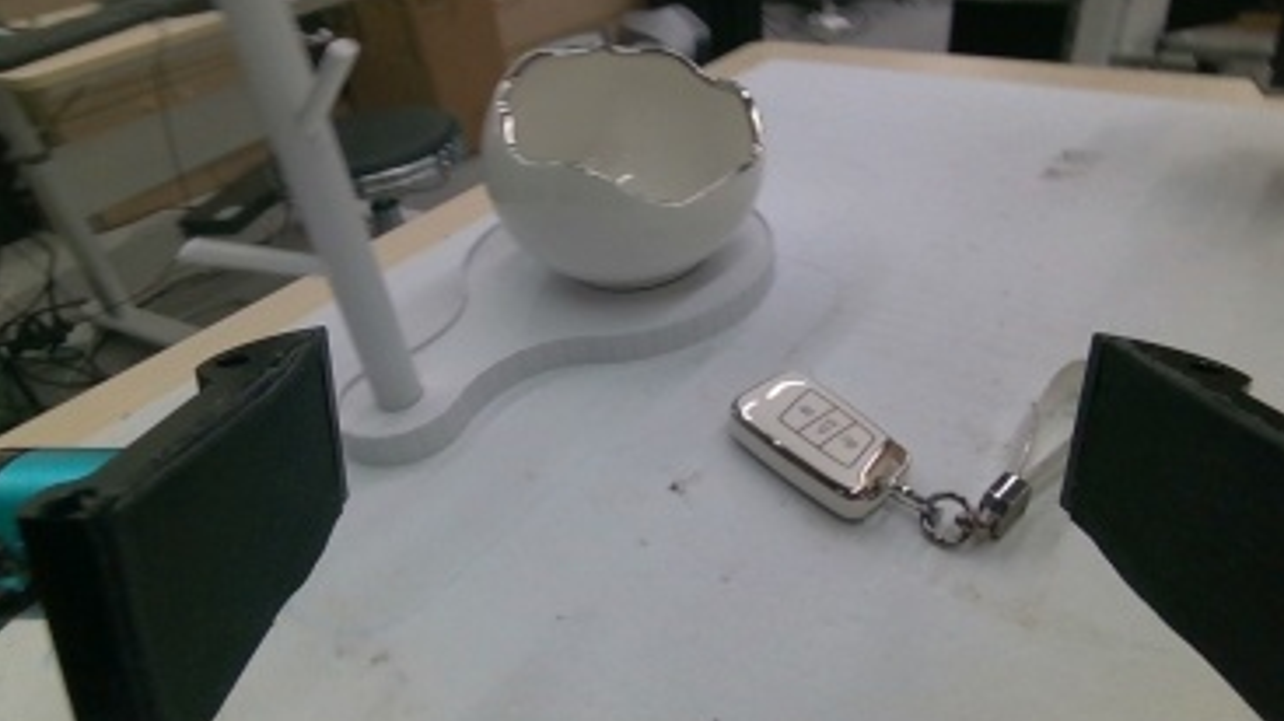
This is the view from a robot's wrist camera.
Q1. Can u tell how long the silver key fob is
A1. 6.3 cm

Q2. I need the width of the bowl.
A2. 12.2 cm

